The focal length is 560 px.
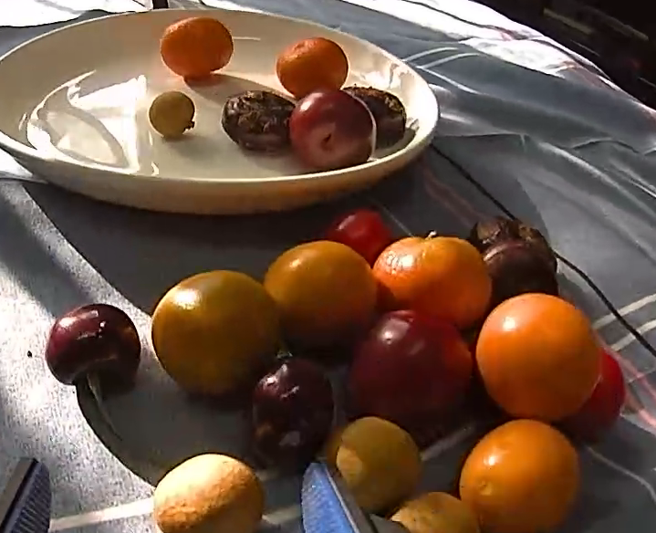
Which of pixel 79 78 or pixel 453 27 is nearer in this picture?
pixel 79 78

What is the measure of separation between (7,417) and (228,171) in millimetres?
156

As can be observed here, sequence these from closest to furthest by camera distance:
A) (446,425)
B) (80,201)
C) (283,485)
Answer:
(283,485) < (446,425) < (80,201)

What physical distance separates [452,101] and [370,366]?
288 millimetres

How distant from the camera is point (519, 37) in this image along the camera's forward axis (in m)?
0.59

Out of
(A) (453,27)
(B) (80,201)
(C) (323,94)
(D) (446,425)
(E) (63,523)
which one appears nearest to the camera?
(E) (63,523)

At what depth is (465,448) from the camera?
17.0cm

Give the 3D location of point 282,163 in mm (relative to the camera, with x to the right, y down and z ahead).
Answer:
(-21, -50, 273)

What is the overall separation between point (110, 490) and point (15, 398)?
0.05 metres

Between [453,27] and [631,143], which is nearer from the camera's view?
[631,143]

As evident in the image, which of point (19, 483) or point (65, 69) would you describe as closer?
point (19, 483)

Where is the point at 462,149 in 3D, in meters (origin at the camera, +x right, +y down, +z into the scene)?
(0.084, -0.071, 0.333)

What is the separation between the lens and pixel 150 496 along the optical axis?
5.51 inches

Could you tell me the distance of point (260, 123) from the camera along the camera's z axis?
270 mm

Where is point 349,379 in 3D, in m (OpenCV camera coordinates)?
(0.007, 0.033, 0.166)

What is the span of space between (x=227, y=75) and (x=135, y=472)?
0.28 metres

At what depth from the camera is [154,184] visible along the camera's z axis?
7.81 inches

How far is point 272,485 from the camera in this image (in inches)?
5.91

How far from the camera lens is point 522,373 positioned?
0.484 feet

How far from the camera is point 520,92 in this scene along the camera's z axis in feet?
1.47

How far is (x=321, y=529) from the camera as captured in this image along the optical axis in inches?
4.09

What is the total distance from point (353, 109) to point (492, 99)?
204 millimetres
